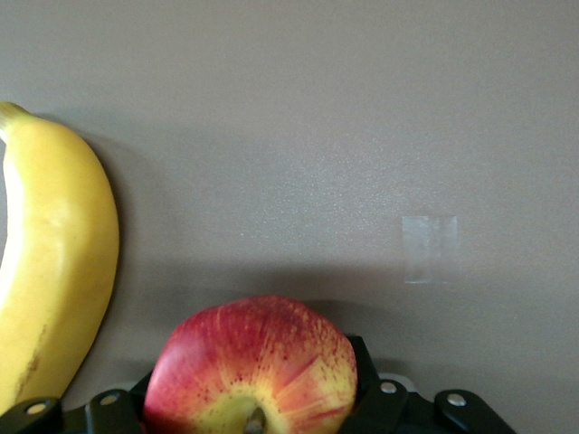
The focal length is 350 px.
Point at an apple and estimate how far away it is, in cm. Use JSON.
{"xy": [254, 365], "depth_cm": 10.0}
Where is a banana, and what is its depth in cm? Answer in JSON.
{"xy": [61, 249], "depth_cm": 13.9}
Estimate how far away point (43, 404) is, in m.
0.10
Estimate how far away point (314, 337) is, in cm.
10.7
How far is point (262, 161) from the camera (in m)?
0.17
